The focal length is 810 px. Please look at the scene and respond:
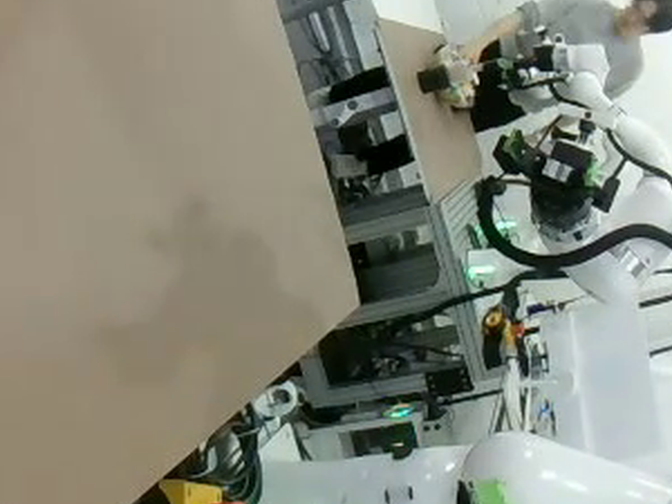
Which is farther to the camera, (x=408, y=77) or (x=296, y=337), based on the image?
(x=408, y=77)

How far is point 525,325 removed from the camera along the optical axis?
3150 mm

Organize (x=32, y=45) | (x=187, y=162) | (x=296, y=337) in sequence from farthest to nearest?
(x=296, y=337), (x=187, y=162), (x=32, y=45)

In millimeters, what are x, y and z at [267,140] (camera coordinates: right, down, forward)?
(-82, -139, 990)

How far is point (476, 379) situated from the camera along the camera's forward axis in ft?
9.282

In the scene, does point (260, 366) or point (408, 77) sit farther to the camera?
point (408, 77)

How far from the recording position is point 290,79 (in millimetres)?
1119

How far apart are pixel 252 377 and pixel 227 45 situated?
1.310 feet

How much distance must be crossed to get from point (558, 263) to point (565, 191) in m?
0.106

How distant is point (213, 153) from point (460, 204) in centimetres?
236.4

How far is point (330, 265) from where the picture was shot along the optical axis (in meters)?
1.086

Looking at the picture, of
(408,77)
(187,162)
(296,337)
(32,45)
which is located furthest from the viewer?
(408,77)

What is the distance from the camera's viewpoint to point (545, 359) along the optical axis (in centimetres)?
320.5

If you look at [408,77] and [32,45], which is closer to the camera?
[32,45]

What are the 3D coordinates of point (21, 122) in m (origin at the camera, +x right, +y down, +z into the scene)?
(-0.230, -0.099, 0.562)

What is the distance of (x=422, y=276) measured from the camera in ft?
9.864

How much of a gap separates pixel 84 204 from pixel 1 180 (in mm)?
92

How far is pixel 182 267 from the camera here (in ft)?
2.408

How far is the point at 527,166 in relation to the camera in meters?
0.962

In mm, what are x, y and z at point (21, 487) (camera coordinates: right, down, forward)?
(-202, 153, 481)

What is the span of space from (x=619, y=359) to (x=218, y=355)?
273.4 centimetres

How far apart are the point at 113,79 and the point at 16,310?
0.863 ft

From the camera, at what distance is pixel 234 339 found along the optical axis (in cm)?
79.5
